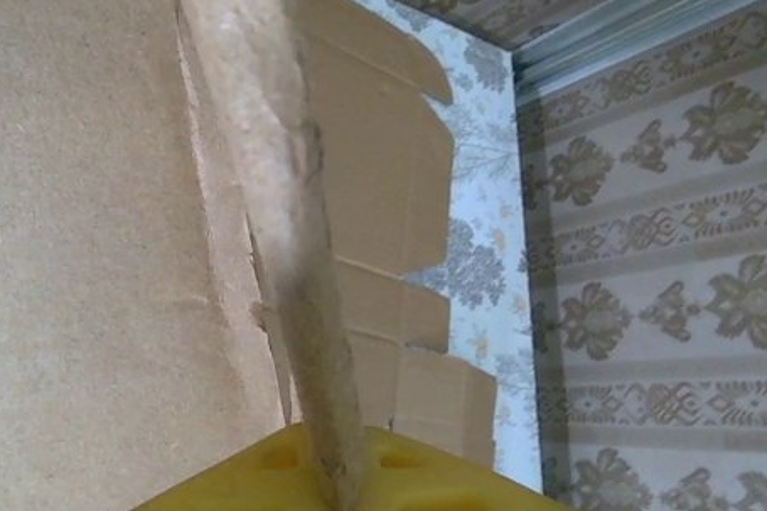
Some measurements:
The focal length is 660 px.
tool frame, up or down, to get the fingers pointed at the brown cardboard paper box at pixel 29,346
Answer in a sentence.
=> It's down in the gripper's frame.
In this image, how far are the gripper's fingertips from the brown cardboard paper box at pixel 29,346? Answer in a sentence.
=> I estimate 9.7cm.
